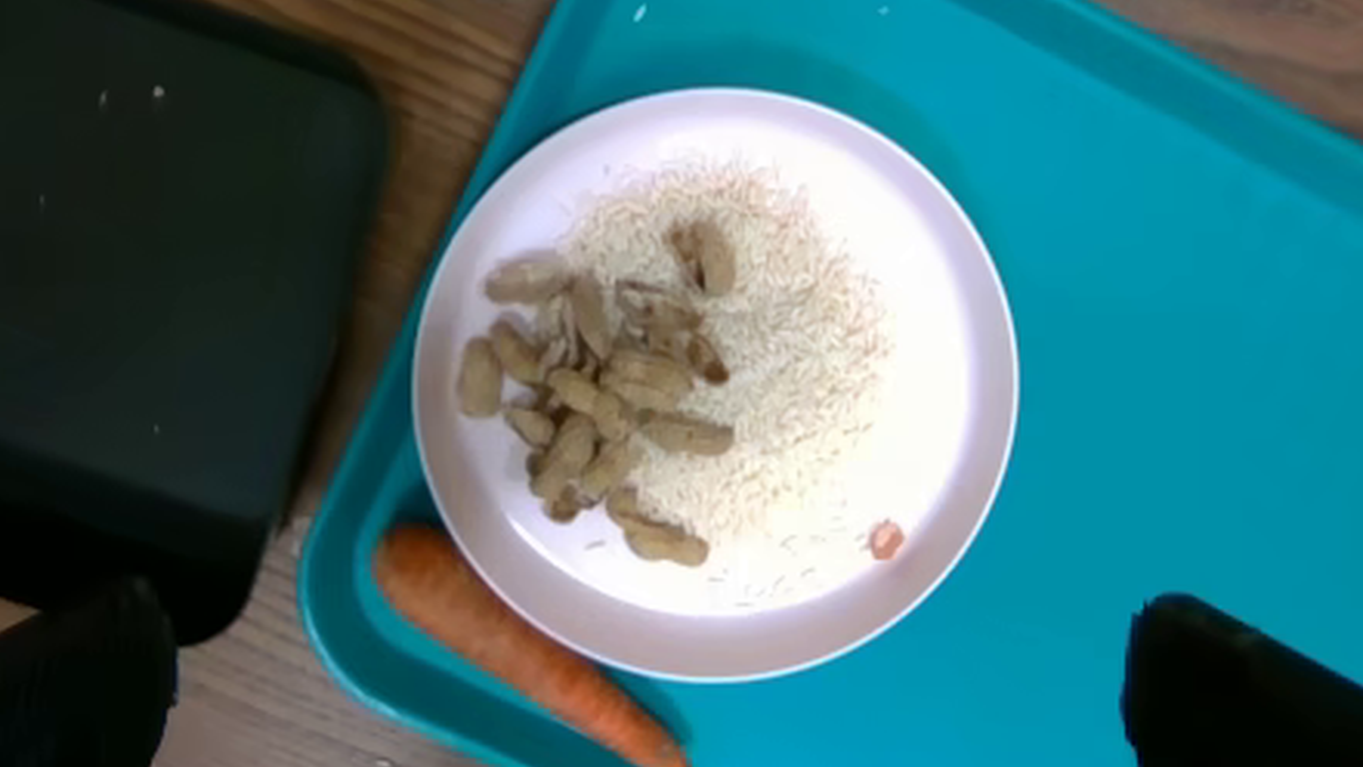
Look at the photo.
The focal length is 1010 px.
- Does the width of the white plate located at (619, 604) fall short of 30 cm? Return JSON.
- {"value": true}
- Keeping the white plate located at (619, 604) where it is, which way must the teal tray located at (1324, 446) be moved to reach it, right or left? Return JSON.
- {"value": "left"}
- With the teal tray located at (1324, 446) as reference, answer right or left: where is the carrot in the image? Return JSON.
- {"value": "left"}
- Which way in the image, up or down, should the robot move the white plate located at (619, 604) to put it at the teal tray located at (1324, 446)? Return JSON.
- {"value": "up"}
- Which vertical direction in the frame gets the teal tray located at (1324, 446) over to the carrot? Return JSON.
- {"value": "down"}
